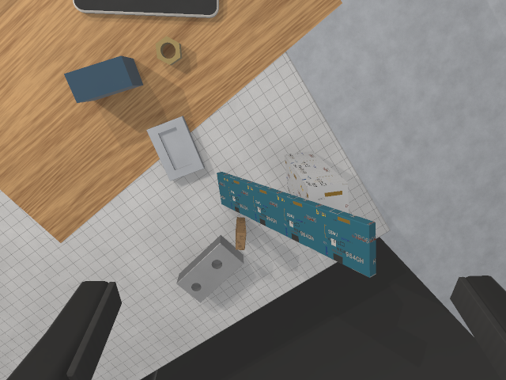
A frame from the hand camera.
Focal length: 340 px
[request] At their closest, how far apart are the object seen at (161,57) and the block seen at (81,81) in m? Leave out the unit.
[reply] 0.028
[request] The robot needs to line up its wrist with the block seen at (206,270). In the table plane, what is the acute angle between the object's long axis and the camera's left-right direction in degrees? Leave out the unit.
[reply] 44
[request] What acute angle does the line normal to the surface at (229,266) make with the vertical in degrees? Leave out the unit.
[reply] 0
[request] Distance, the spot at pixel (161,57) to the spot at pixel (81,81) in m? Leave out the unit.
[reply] 0.088
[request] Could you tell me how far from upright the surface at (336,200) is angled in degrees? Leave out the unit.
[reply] 90
